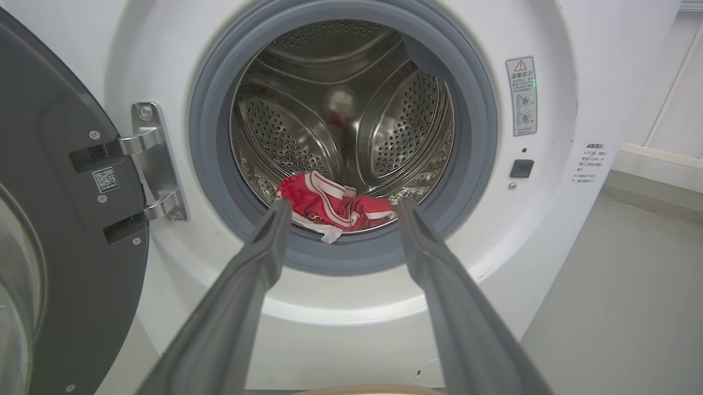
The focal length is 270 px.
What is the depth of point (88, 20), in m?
0.223
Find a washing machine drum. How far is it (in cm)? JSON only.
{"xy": [345, 107], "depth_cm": 66.3}
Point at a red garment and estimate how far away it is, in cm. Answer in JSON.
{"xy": [330, 210], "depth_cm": 46.1}
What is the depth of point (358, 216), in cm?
48.2
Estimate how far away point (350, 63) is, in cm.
60.9
